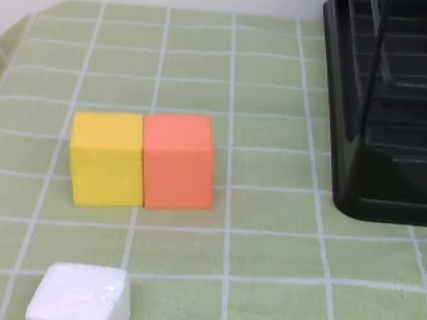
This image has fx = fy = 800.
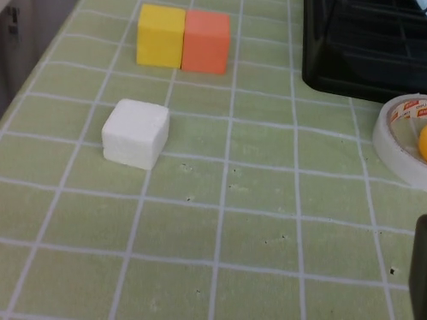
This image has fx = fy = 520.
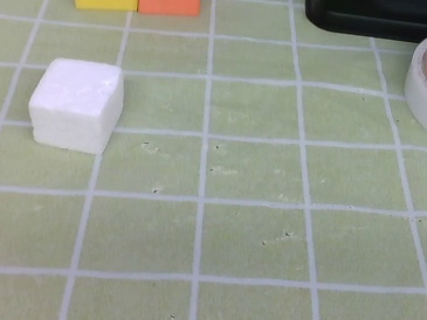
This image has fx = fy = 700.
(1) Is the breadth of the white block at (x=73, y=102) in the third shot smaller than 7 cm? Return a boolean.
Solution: true
